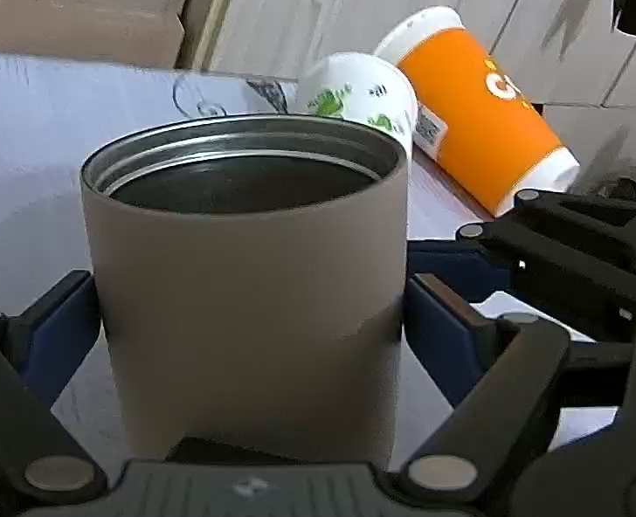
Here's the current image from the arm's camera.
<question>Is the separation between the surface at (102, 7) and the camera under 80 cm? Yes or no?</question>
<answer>Yes.</answer>
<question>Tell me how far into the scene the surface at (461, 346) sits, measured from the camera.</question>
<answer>12 cm.</answer>
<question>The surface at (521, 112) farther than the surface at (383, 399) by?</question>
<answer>22 cm.</answer>
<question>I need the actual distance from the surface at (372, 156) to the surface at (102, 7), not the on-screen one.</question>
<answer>52 cm.</answer>
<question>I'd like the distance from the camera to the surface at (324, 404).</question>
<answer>13 cm.</answer>
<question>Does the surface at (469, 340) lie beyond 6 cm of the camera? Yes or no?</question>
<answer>Yes.</answer>
